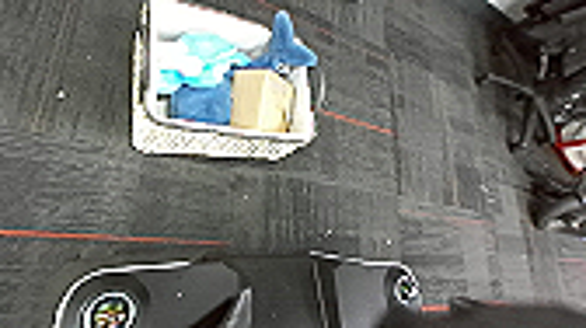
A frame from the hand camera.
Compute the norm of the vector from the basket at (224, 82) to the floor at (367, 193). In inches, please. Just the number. 24.5
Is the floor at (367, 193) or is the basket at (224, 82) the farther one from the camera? floor
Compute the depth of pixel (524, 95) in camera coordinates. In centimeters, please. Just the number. 184.2
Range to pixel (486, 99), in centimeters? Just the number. 170.4
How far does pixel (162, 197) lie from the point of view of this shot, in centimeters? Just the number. 72.2
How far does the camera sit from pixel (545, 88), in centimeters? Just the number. 167.1
